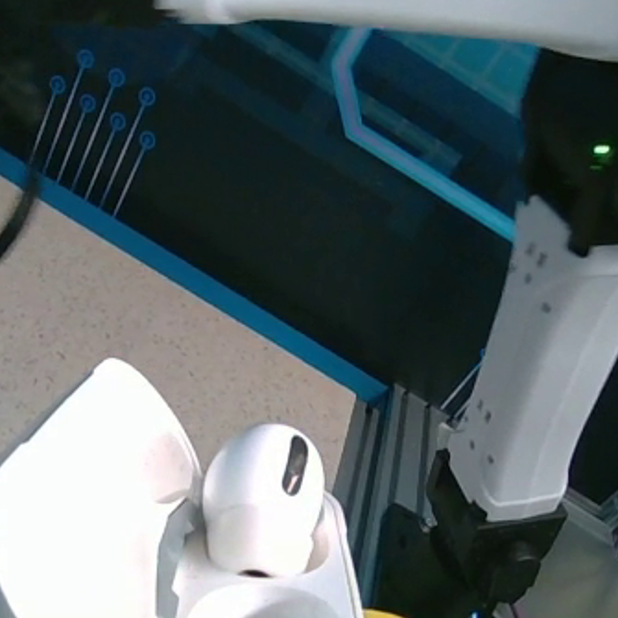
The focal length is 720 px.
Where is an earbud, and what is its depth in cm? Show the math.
Location: (266, 476)
Edge pixels: (203, 500), (323, 500)
Apparent size = 323 - 203 = 120 px
True size ≈ 1.5 cm
Distance from the camera = focal length · true size / apparent size = 720 · 1.5 / 120 = 9.0 cm
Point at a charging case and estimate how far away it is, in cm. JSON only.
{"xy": [78, 606], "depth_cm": 6.2}
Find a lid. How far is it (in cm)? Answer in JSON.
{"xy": [85, 495], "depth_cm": 7.3}
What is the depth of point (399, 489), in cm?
66.5
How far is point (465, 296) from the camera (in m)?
0.744
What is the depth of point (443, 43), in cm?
63.8
